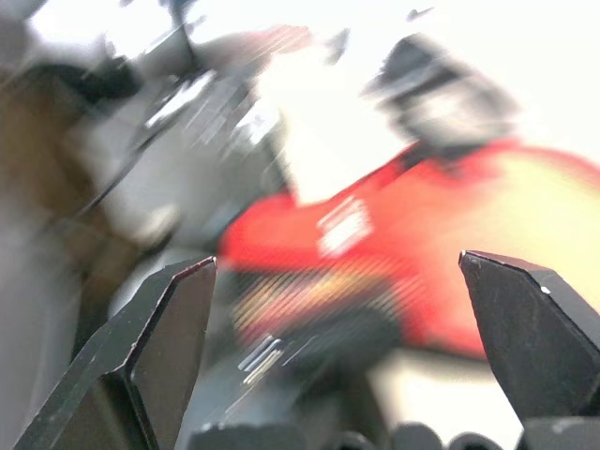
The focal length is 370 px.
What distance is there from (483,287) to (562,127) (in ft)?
0.839

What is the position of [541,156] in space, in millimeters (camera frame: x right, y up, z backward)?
(176, 50, -261)

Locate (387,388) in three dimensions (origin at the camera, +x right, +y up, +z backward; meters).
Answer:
(0.051, -0.091, -0.203)

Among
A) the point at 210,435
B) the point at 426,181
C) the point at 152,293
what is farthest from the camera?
the point at 426,181

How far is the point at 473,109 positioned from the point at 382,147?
0.085 meters

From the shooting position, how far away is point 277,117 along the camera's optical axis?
0.357m

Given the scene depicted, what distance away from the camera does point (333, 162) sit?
1.001 feet

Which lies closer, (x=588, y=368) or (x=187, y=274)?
(x=588, y=368)

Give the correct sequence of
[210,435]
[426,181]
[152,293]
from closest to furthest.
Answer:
[210,435] < [152,293] < [426,181]

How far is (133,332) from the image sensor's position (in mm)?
65

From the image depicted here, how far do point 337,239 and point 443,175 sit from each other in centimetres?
9.2

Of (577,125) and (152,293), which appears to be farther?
(577,125)

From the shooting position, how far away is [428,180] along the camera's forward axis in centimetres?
26.9

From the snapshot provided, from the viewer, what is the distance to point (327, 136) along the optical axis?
32.6cm

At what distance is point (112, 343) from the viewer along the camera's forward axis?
6.3 cm

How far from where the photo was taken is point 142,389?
2.41 inches

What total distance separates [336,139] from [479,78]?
0.475 ft

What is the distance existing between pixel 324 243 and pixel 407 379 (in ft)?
0.328

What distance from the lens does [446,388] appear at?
198 millimetres

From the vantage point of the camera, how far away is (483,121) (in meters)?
0.295

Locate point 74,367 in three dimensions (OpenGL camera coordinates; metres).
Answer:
(-0.037, -0.023, -0.060)

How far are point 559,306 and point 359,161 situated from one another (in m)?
0.240
